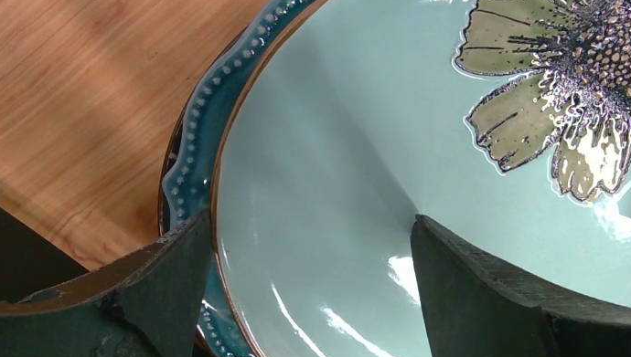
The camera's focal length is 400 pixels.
Input: Give me the range from the camera to the spot at pixel <5, 8>. I need it in inches. Number only.
Output: 6.3
Input: Can you estimate how far the spot at pixel <22, 179> is from the spot at pixel <126, 356>? I need it in inches. Number only.
Output: 5.8
Input: What's the depth to the spot at pixel <395, 48>? I need it in inches. Number only.
Output: 5.1
Input: What is the distance between the camera and the spot at pixel <569, 58>? I need it in inches. Number only.
Output: 5.0
Input: depth of the spot at pixel <126, 356>
I need it in inches. Number only.
Output: 3.0
Input: Who's closer to the camera, the spot at pixel <22, 179> or the spot at pixel <433, 15>?
Output: spot at pixel <433, 15>
